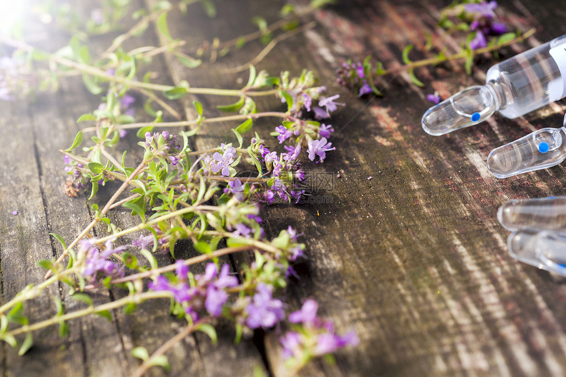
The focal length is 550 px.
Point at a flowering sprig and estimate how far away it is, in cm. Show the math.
Location: (312, 337)
Edges: (280, 341), (355, 332)
Size in the image = sqrt((355 - 280)^2 + (341 - 332)^2) = 76 px
Physical size: about 2.0 cm
Distance from the camera = focal length * physical size / size in the image = 550 * 2.0 / 76 = 14.5 cm
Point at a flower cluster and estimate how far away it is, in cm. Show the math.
Location: (197, 289)
Edges: (148, 287), (235, 285)
Size in the image = sqrt((235 - 148)^2 + (287 - 285)^2) = 87 px
Physical size: about 2.6 cm
Distance from the camera = focal length * physical size / size in the image = 550 * 2.6 / 87 = 16.4 cm
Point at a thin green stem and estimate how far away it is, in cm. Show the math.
Location: (201, 121)
Edges: (82, 131), (293, 117)
Size in the image = sqrt((293 - 82)^2 + (131 - 117)^2) = 211 px
Physical size: about 8.3 cm
Distance from the camera = focal length * physical size / size in the image = 550 * 8.3 / 211 = 21.6 cm
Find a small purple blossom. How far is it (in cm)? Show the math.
Location: (264, 308)
Edges: (263, 327), (265, 283)
Size in the image = sqrt((265 - 263)^2 + (327 - 283)^2) = 44 px
Physical size: about 1.3 cm
Distance from the camera = focal length * physical size / size in the image = 550 * 1.3 / 44 = 16.2 cm
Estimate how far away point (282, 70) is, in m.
0.256
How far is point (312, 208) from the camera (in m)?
0.202
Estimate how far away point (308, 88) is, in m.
0.220
